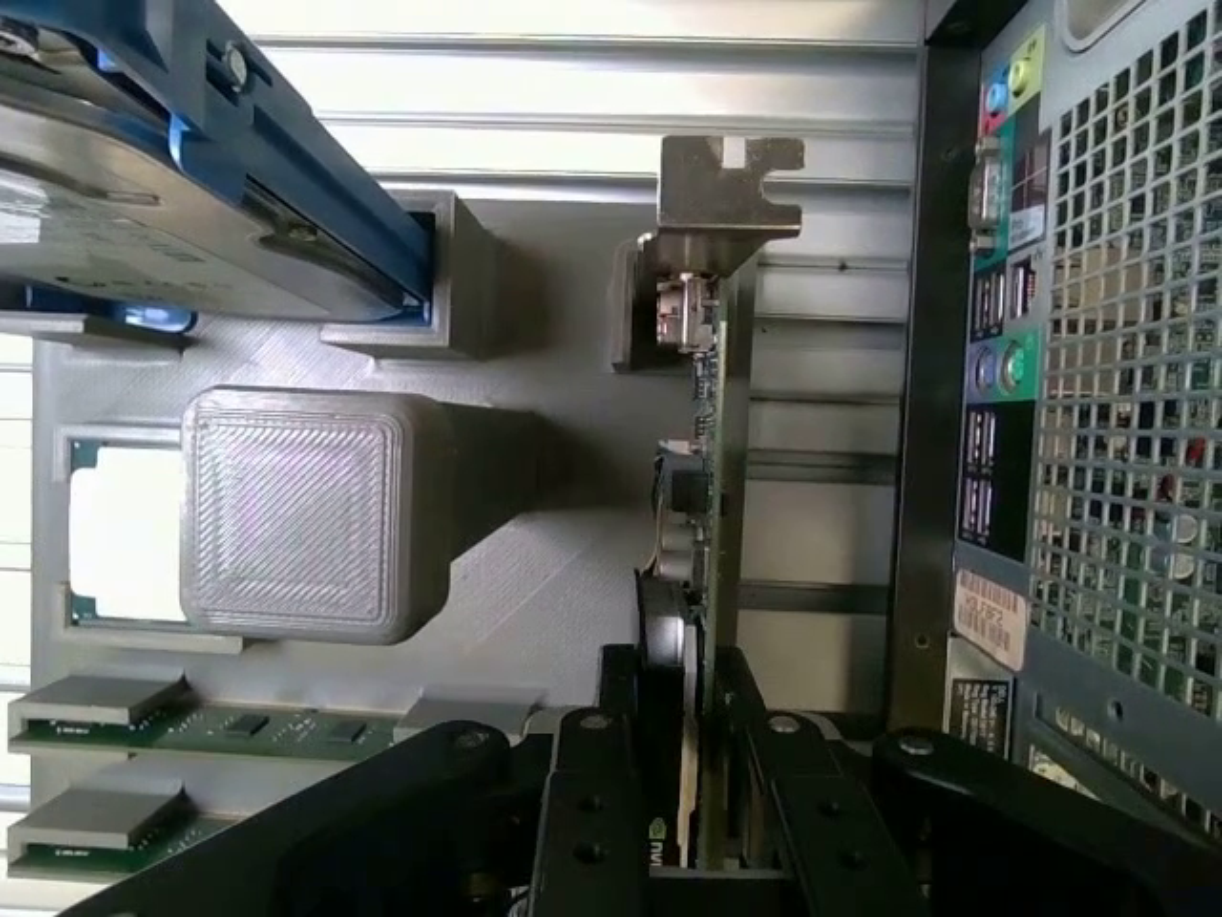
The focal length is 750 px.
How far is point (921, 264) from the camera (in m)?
0.203
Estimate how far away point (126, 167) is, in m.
0.099
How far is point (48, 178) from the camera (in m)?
0.107
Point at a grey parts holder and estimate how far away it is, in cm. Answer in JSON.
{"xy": [333, 505], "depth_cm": 8.1}
